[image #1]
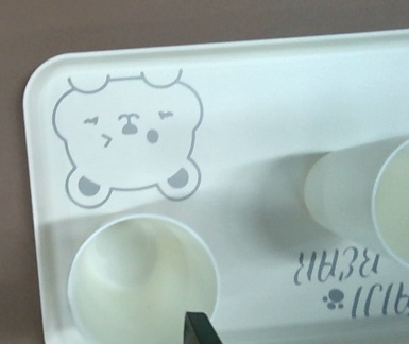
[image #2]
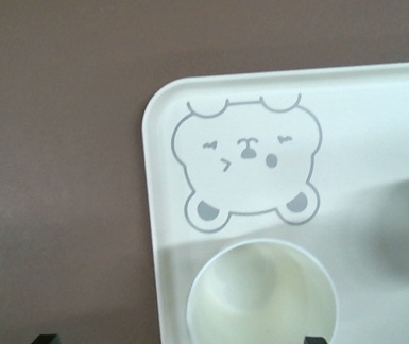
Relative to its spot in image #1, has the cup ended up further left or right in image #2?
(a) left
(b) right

b

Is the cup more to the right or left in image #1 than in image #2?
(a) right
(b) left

b

